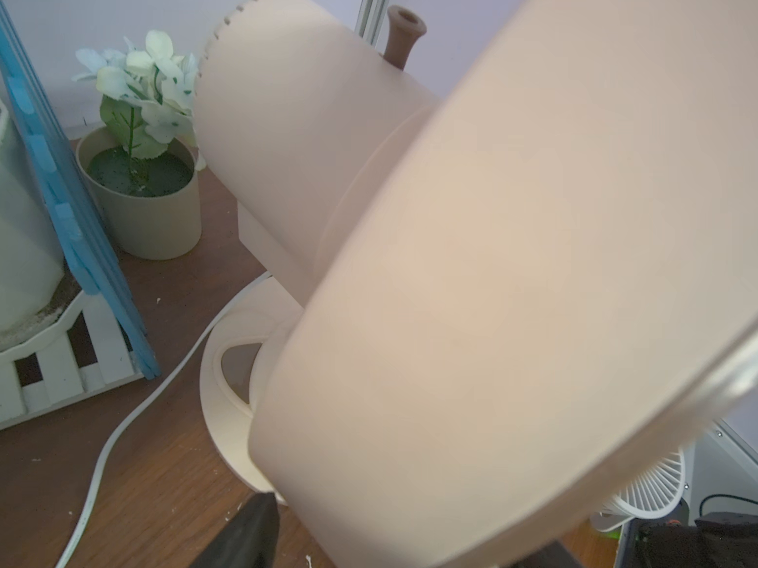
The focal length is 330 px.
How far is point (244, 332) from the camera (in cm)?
27.6
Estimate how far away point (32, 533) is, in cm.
20.4
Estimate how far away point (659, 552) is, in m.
0.32
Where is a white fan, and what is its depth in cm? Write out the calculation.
Position in the image: (652, 494)
Edge pixels: (604, 531), (684, 471)
Size in pixels = sqrt((684 - 604)**2 + (531 - 471)**2) = 100 px
True size ~ 9.0 cm
Depth = focal length * true size / size in pixels = 330 * 9.0 / 100 = 29.7 cm
